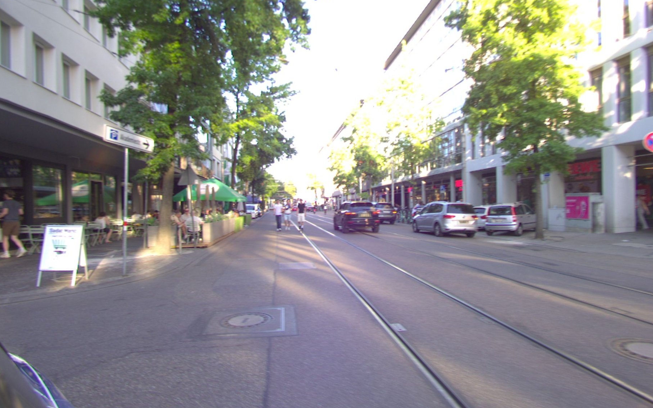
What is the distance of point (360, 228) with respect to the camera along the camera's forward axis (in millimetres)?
18278

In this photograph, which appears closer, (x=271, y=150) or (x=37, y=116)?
(x=37, y=116)

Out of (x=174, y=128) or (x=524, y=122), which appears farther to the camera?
(x=524, y=122)

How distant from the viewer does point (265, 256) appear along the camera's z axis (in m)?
11.4

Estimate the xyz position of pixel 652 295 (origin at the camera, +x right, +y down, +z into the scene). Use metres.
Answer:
(5.35, 1.46, 5.87)

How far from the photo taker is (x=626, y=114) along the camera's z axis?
15.9 meters

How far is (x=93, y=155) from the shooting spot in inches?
559

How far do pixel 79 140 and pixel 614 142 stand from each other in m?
20.6

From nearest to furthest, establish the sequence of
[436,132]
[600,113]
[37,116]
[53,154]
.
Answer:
[37,116] → [53,154] → [600,113] → [436,132]

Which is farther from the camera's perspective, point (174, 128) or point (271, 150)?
point (271, 150)

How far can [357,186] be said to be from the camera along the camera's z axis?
5824 centimetres

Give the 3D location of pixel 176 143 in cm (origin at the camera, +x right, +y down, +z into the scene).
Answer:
(-494, -194, 1193)

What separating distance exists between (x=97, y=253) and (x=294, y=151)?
33.8 metres

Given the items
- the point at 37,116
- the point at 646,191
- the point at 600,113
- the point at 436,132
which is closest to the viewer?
the point at 37,116

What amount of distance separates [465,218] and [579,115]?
19.9 feet

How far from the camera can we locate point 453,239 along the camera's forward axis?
52.6ft

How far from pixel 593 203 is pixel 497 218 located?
4010 millimetres

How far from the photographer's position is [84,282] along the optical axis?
7.64 meters

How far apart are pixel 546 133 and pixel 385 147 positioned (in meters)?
16.4

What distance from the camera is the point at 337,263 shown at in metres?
9.78

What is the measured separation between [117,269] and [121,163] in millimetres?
9322

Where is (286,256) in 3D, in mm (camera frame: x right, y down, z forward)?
(-1236, 1599, 11232)

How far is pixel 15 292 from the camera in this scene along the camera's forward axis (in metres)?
6.73
